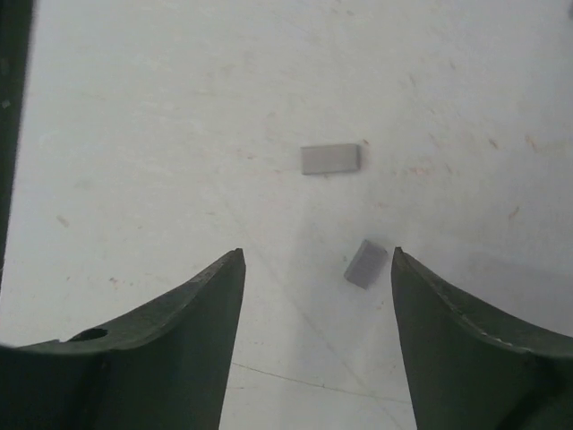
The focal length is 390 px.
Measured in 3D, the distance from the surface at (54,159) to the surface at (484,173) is 21.1 centimeters.
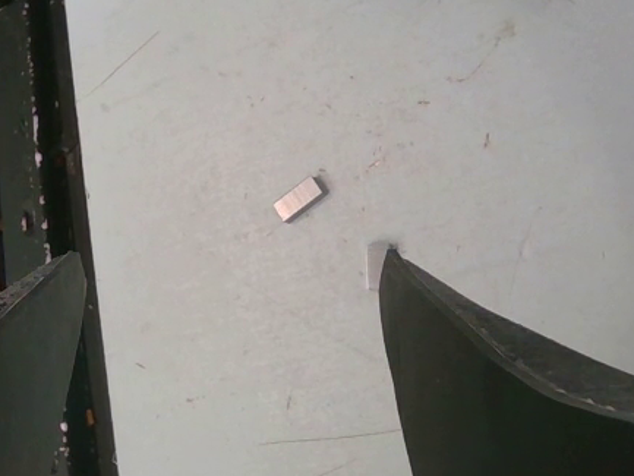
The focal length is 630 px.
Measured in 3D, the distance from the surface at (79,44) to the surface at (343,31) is 19.4 centimeters.
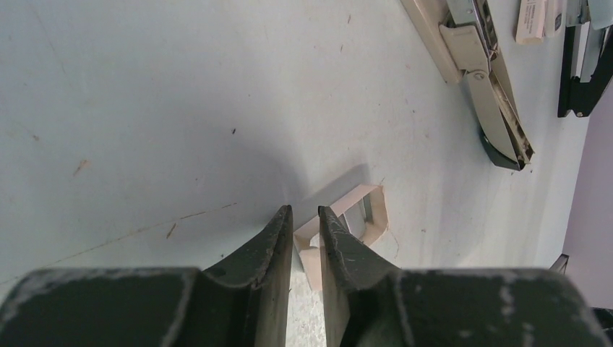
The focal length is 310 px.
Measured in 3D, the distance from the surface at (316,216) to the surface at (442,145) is 13.1 centimeters.
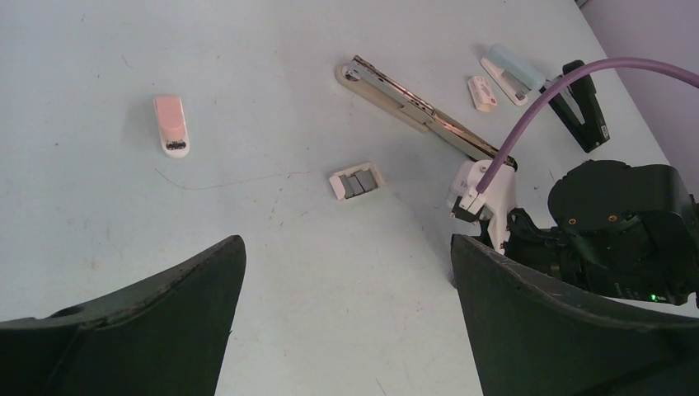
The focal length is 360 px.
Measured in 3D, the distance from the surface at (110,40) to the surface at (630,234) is 53.2 centimeters.
